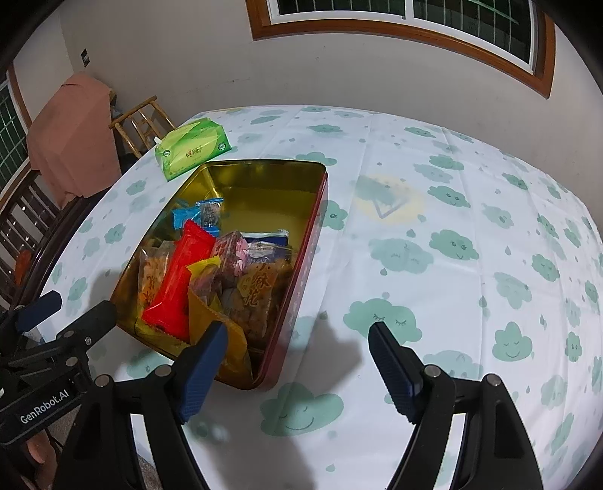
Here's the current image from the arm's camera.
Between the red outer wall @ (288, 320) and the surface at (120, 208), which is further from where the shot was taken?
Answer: the surface at (120, 208)
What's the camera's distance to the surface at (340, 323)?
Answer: 195 millimeters
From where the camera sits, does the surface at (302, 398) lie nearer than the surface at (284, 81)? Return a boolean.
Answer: true
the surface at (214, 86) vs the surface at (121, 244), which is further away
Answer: the surface at (214, 86)
